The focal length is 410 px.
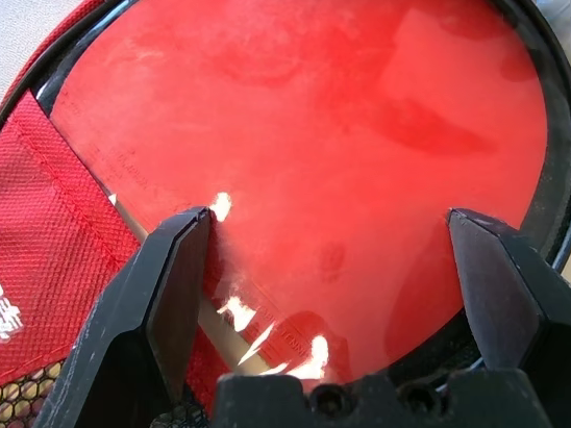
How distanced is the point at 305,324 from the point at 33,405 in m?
0.072

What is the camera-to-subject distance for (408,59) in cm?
14.5

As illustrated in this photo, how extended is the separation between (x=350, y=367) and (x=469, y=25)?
130 millimetres

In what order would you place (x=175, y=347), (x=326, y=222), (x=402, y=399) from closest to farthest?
(x=402, y=399)
(x=175, y=347)
(x=326, y=222)

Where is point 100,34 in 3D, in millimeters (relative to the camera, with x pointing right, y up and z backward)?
(-67, 65, -147)

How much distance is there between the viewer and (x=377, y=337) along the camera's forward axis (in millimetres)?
114

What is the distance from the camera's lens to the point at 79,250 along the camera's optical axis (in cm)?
12.1

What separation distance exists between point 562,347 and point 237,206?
0.089 m

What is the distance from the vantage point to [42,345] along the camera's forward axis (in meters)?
0.111

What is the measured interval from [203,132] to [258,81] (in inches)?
1.06

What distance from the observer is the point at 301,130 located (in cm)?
13.6

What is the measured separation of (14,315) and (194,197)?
0.058m

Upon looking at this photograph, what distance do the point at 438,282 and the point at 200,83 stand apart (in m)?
0.101

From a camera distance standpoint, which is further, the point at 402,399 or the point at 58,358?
the point at 58,358

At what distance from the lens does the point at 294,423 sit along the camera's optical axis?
0.186 feet

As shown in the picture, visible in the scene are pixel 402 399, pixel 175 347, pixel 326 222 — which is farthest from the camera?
pixel 326 222

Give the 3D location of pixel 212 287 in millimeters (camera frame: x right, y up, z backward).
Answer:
(-21, -21, -120)

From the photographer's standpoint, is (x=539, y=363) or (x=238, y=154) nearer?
(x=539, y=363)

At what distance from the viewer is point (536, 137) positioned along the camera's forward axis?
133 mm

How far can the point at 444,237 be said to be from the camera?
0.399 ft

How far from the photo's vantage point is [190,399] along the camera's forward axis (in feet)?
0.364

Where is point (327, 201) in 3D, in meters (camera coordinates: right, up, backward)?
(0.013, 0.004, -0.128)

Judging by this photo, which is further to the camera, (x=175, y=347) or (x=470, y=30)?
(x=470, y=30)
